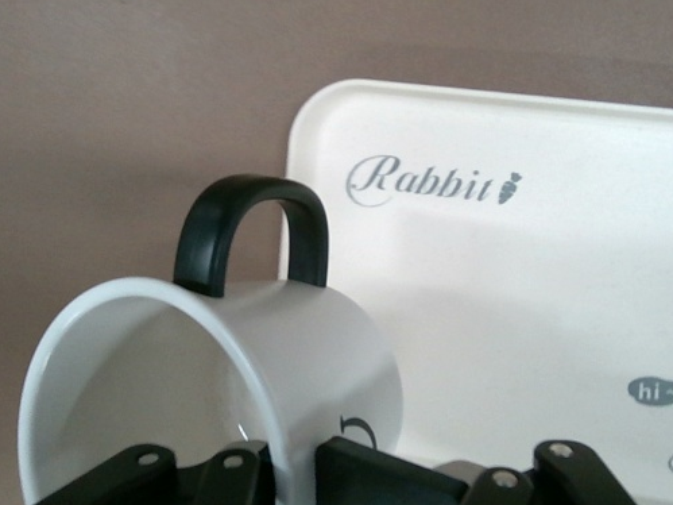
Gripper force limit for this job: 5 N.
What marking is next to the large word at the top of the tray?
A small grey carrot is printed at the end of the word.
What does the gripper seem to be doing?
Gripping or handling a mug
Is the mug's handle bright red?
No, the mug's handle is black.
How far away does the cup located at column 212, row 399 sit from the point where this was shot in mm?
I'd say 203 mm.
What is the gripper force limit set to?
5 N
